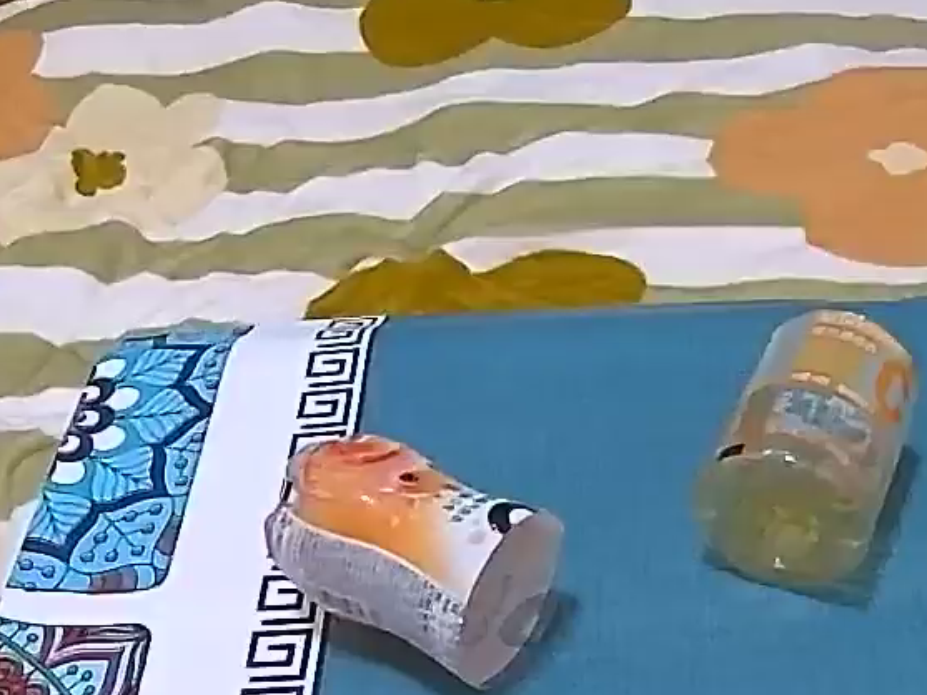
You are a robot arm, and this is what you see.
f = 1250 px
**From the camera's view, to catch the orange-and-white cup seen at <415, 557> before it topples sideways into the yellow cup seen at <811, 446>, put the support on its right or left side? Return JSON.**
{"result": "right"}

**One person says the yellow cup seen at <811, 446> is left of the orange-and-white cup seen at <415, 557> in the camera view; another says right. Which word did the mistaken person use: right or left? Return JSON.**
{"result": "left"}

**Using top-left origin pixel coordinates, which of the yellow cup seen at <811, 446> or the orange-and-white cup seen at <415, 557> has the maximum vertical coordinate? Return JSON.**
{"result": "the orange-and-white cup"}

